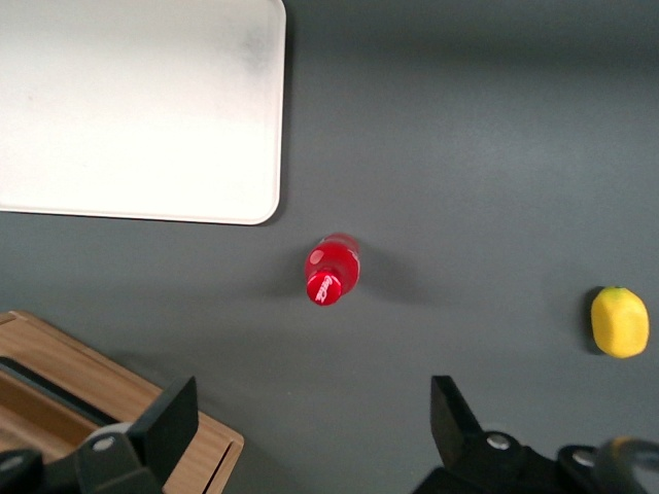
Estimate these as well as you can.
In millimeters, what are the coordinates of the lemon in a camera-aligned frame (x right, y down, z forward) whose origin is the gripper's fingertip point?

(320, 20, 273)

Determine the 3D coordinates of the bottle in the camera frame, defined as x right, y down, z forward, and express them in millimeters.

(-1, 12, 327)

